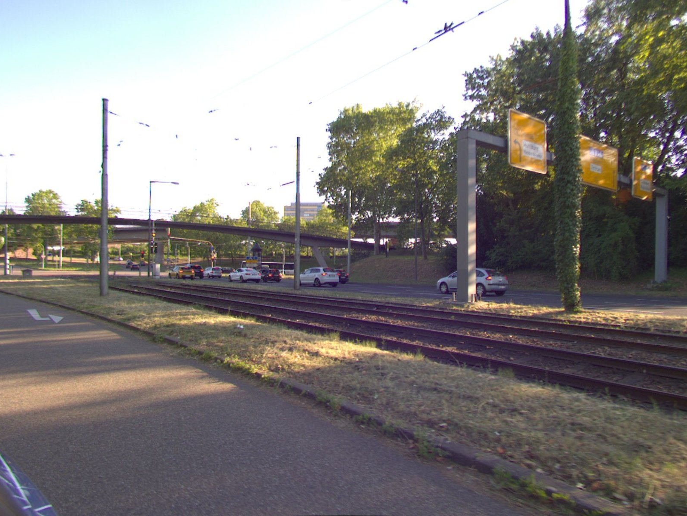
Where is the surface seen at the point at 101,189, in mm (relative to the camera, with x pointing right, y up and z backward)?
(-10019, 2747, -17840)

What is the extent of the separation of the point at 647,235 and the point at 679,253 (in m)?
2.57

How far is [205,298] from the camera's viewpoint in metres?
21.3

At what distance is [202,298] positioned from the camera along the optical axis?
21.3 metres

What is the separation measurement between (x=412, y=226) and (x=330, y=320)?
36532mm

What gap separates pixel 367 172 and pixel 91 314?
40.4 metres

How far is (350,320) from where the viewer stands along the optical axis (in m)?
11.6

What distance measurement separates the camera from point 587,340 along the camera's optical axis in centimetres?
825

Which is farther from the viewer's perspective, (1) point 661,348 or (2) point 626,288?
(2) point 626,288

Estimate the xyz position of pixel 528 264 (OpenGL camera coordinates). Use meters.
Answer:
(14.96, -0.50, -34.49)

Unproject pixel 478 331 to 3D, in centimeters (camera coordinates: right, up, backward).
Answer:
(321, -169, -1015)

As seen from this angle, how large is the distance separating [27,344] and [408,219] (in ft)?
124

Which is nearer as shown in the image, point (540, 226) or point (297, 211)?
point (297, 211)

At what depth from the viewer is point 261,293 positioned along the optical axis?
23.4 m

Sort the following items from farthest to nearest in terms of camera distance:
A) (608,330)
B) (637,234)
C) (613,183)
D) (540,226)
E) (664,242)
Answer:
(540,226)
(637,234)
(664,242)
(613,183)
(608,330)

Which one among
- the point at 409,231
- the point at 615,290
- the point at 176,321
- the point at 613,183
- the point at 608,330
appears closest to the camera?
the point at 608,330

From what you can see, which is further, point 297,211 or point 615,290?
point 615,290

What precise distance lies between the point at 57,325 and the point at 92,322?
80 centimetres

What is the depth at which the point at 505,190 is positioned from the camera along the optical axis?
3299 centimetres

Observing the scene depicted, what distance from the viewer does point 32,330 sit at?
1058cm

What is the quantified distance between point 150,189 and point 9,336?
38.6 meters

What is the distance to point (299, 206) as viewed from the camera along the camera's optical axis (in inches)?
918

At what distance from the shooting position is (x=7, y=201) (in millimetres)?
51708
